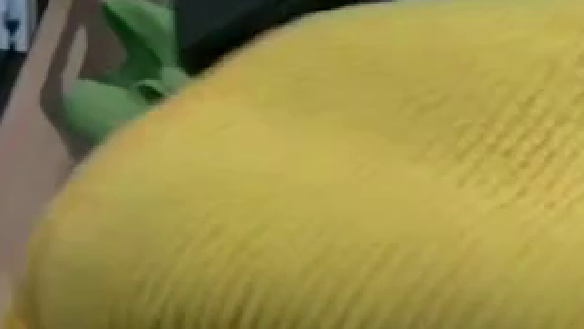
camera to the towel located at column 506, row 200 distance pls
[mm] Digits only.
65
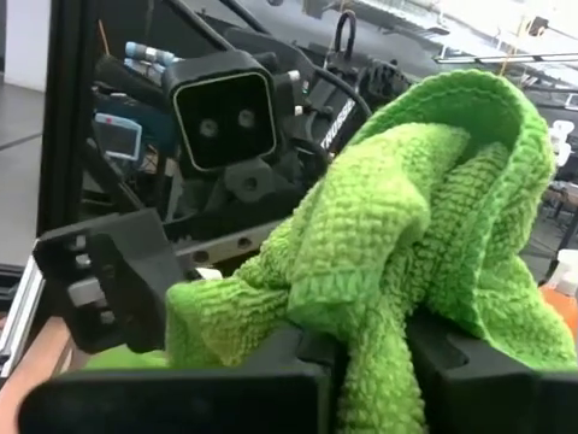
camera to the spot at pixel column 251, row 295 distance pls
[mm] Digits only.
91
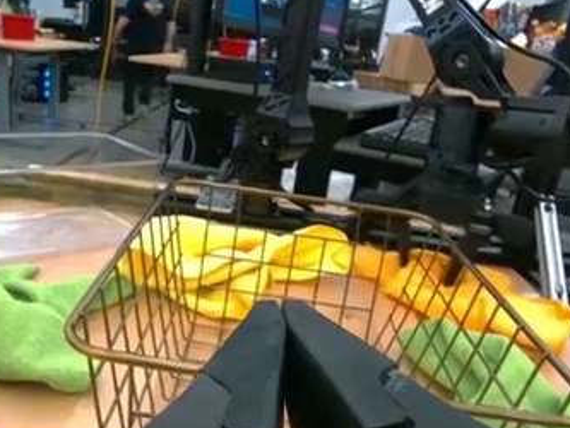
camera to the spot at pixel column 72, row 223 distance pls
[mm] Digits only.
625
